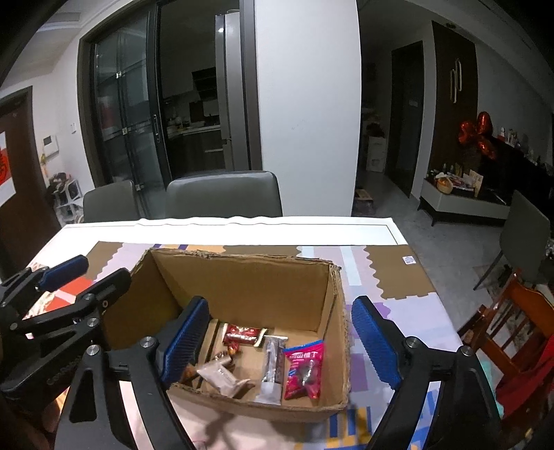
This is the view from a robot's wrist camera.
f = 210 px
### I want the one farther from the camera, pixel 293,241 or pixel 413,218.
Pixel 413,218

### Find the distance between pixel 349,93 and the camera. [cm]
96.7 cm

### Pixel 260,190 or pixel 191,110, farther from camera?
Pixel 191,110

